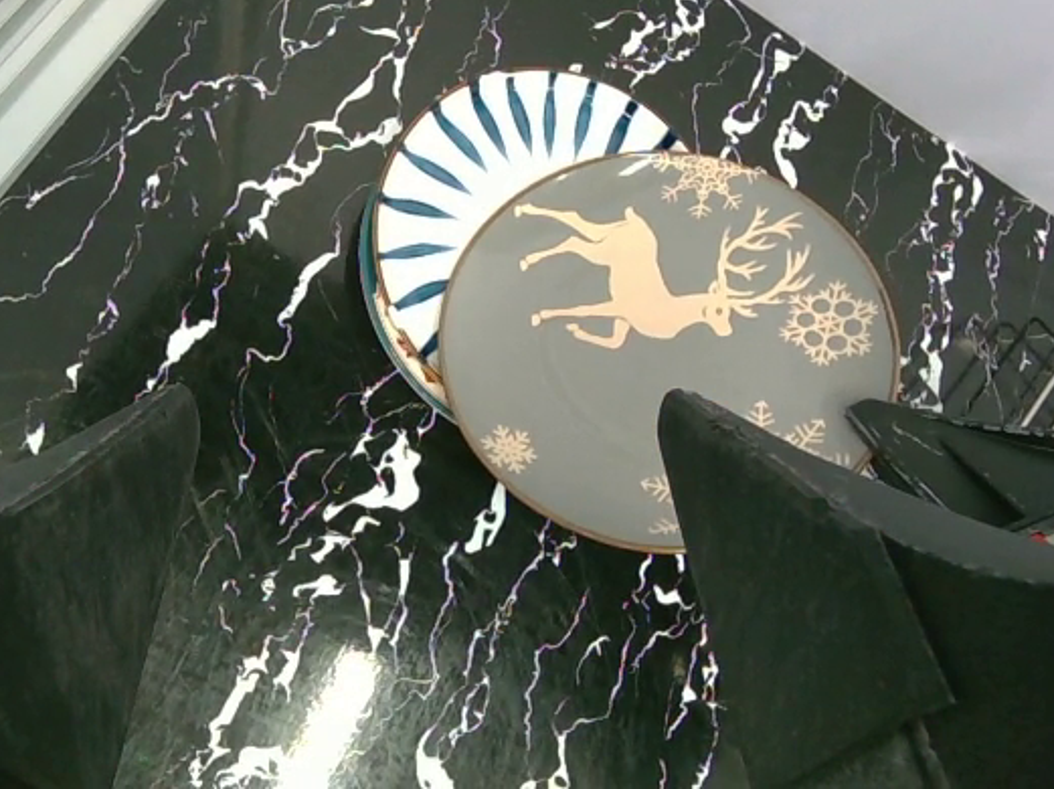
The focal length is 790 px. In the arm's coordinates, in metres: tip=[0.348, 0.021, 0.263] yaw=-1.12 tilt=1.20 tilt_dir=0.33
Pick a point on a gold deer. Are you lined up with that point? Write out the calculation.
Gold deer: at (640, 304)
Where the gripper would land, going straight down: (286, 504)
Error right in the image ≈ 0.151 m
Error up in the image ≈ 0.091 m
Image right, in the arm's axes = (cos(yaw), sin(yaw)) = (cos(-1.12), sin(-1.12)) = (0.436, -0.900)
Image up, in the arm's axes = (-sin(yaw), cos(yaw)) = (0.900, 0.436)
Move = error right × image right + error up × image up = 0.151 × (0.436, -0.900) + 0.091 × (0.900, 0.436) = (0.148, -0.096) m
Target = tip + move = (0.348, 0.021) + (0.148, -0.096) = (0.496, -0.075) m
Length of the move = √(0.148² + (-0.096)²) = 0.176 m
Lined up (within 0.02 m)? 0.176 ≥ 0.02, so no
